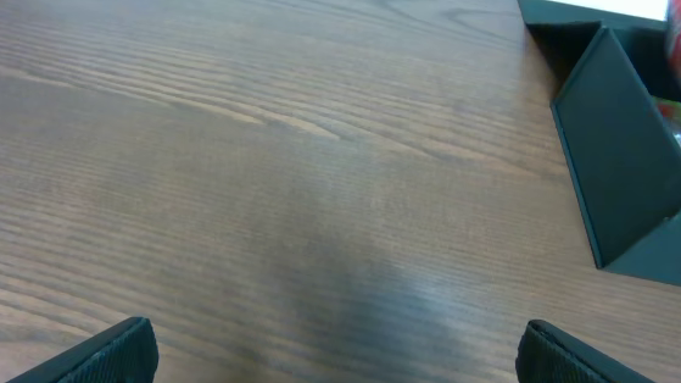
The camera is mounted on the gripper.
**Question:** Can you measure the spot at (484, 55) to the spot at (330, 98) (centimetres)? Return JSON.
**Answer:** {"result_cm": 18.8}

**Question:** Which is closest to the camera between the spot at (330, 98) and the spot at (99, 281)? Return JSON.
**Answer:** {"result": "spot at (99, 281)"}

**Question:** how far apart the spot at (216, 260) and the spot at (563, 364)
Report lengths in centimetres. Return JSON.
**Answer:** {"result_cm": 19.6}

